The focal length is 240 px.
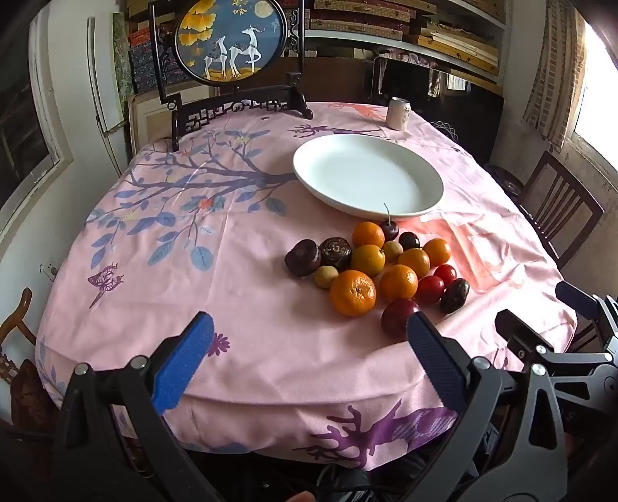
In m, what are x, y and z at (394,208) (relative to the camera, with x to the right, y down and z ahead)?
(0.127, -0.054, 0.332)

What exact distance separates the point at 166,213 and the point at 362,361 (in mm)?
337

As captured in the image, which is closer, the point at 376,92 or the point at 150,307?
the point at 150,307

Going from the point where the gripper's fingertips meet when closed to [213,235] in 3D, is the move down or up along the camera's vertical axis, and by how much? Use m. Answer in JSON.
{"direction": "up", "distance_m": 0.047}

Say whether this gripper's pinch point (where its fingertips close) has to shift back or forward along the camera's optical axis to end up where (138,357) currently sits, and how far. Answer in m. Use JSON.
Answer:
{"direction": "back", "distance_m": 0.067}

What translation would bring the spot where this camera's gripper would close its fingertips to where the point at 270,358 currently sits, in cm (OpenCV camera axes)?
(-3.3, 6.5, 6.0)

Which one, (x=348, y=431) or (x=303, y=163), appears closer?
(x=348, y=431)

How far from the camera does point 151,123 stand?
1079mm

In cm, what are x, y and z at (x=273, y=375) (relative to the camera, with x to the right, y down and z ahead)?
(-2.8, 10.5, 16.9)

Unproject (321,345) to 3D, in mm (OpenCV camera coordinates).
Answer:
(11, 91, 202)

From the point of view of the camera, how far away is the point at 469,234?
30.8 cm

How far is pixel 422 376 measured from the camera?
170mm

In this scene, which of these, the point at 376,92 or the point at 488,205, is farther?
the point at 376,92

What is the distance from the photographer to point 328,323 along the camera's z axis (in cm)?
21.8

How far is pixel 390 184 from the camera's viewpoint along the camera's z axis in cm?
37.6

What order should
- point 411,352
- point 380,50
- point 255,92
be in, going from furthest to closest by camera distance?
point 380,50
point 255,92
point 411,352

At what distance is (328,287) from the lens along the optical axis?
0.787 ft

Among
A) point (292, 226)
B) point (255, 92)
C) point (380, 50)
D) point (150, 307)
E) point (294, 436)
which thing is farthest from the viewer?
point (380, 50)

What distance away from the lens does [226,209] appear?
1.071ft

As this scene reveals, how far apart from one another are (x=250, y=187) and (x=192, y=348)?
12.24 inches

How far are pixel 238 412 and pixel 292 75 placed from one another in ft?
2.411

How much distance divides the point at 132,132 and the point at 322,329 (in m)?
1.629

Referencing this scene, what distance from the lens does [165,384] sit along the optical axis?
60 mm

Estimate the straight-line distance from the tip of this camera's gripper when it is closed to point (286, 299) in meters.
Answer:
0.110

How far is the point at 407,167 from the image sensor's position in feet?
1.348

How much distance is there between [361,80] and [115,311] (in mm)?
1409

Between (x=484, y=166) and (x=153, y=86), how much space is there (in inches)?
85.85
